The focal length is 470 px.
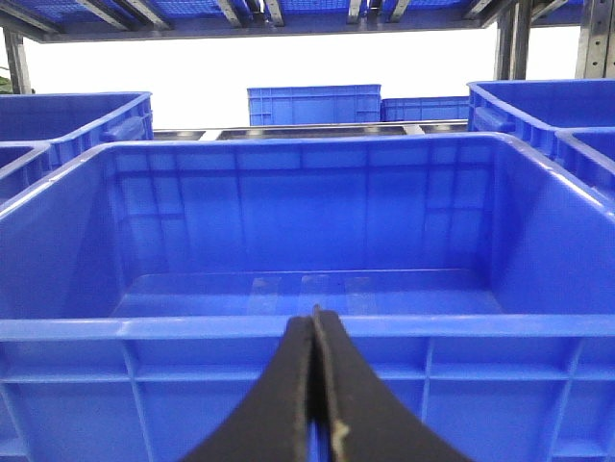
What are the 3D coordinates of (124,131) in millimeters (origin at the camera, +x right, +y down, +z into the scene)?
(-253, -125, 670)

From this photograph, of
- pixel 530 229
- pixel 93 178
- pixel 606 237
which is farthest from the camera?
pixel 93 178

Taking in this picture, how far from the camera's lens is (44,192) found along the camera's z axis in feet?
1.270

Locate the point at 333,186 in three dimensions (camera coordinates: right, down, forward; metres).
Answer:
(0.032, -0.037, 0.511)

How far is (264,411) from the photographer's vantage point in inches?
2.90

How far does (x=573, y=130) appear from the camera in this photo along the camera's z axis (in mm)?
491

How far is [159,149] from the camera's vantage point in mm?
501

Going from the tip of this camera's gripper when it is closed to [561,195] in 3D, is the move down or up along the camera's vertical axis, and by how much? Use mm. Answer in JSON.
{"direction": "up", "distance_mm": 50}

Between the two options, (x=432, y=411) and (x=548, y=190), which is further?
(x=548, y=190)

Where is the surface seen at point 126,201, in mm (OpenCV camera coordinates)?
(-195, -20, 521)

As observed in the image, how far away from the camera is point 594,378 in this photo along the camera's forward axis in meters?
0.217

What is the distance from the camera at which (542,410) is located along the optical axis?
0.749 feet

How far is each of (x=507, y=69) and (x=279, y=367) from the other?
81.25 inches

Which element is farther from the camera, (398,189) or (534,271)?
(398,189)

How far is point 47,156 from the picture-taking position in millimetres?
496

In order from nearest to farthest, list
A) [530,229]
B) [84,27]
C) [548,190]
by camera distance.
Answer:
[548,190] < [530,229] < [84,27]

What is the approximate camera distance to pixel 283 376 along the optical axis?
0.275ft

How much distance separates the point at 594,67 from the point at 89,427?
1349 millimetres

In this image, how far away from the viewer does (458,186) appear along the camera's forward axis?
51.1 centimetres

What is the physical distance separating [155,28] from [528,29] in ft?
4.969

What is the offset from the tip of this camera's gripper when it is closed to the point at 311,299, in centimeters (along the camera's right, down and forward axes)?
(0.5, 5.4, 39.2)

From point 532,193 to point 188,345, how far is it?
324 millimetres

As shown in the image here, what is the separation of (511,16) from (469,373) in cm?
196.1

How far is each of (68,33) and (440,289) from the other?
2.155 m

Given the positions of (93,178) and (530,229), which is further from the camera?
(93,178)

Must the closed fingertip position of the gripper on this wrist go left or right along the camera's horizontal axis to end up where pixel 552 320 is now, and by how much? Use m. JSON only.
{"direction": "right", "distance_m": 0.106}

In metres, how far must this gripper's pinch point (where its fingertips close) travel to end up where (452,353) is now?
0.120
